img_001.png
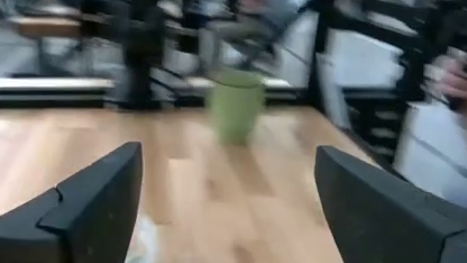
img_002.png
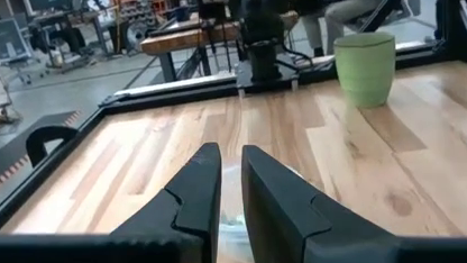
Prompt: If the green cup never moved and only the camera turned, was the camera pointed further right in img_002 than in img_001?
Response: no

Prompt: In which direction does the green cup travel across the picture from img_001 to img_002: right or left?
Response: right

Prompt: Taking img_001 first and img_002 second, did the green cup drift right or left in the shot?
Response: right

